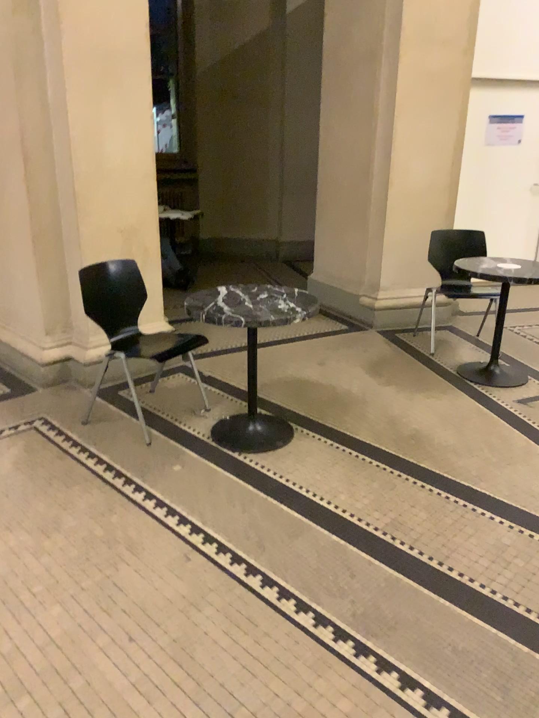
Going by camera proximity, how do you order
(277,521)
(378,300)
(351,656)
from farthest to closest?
1. (378,300)
2. (277,521)
3. (351,656)

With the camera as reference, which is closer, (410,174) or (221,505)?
(221,505)

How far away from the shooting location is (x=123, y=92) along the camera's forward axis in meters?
3.39

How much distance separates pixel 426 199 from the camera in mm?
4797

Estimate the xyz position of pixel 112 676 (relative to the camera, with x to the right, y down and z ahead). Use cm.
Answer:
(-44, 92, 169)

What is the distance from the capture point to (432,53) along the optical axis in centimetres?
436

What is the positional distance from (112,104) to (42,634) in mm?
2745

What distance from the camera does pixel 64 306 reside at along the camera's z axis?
12.1ft

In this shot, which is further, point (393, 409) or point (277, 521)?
point (393, 409)

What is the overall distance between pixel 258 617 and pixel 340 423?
1.44 meters

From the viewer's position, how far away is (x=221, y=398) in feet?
11.3

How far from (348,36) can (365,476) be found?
3.60m

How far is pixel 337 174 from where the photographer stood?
495cm

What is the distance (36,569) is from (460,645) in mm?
1429

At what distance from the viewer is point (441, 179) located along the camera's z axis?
484 cm

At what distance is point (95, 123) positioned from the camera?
3.33 meters

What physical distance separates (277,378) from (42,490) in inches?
63.8

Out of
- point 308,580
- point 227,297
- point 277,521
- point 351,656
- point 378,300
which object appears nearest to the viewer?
point 351,656

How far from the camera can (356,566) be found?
213cm

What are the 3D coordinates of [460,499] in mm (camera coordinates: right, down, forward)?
(814, 629, 2531)

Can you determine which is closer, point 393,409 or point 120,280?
point 120,280

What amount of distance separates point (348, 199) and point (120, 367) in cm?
238

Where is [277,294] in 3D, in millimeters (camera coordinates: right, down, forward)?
(46, -273, 2873)
